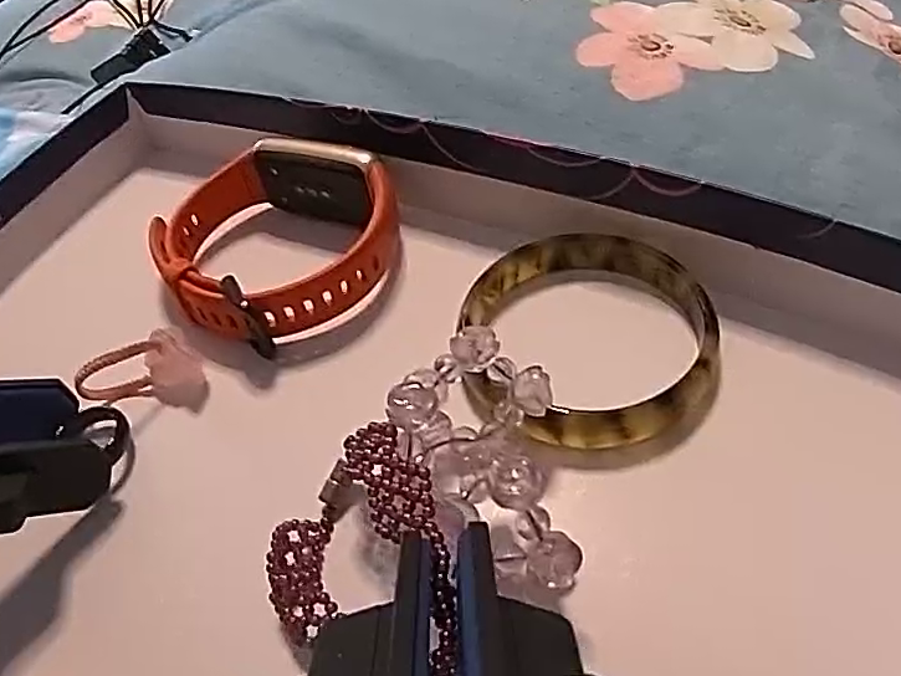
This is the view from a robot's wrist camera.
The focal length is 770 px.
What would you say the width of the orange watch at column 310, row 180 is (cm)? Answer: ~6.4 centimeters
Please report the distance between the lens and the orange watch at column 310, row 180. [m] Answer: ~0.211 meters
